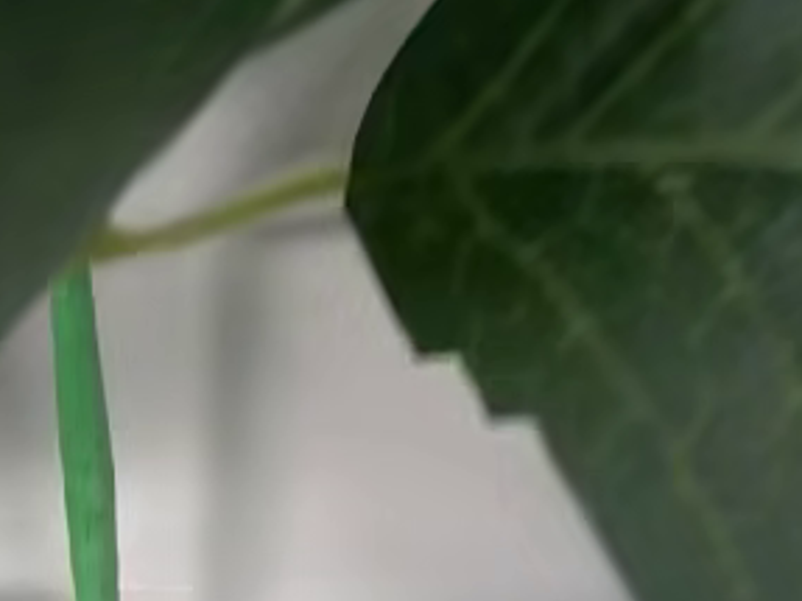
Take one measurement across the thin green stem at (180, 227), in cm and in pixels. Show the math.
Actual size ~ 2.6 cm
Opposite edges: (84, 254), (345, 182)
Size in pixels = sqrt((345 - 84)**2 + (254 - 182)**2) = 271 px
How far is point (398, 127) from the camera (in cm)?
8.8
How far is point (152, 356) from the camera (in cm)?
10.5
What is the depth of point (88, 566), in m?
0.114
